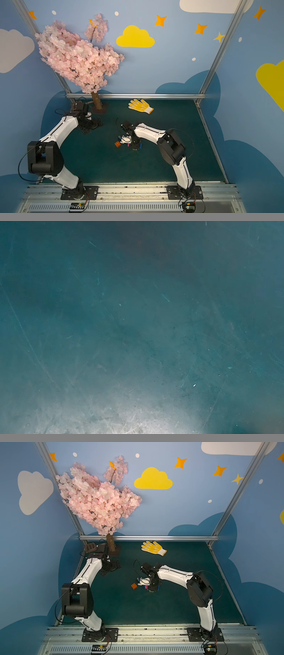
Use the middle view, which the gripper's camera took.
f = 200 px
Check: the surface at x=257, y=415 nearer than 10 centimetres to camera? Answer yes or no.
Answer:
no
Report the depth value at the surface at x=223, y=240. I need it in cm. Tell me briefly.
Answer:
The z-distance from the camera to the surface at x=223, y=240 is 19.4 centimetres.
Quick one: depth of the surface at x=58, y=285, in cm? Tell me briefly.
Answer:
Seen from the camera, the surface at x=58, y=285 lies at a depth of 18.0 centimetres.
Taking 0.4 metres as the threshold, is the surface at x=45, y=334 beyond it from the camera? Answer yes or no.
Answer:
no
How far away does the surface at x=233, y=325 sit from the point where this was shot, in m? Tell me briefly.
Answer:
The surface at x=233, y=325 appears at a camera distance of 0.203 metres.
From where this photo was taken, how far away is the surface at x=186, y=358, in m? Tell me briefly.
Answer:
Seen from the camera, the surface at x=186, y=358 lies at a depth of 0.199 metres.
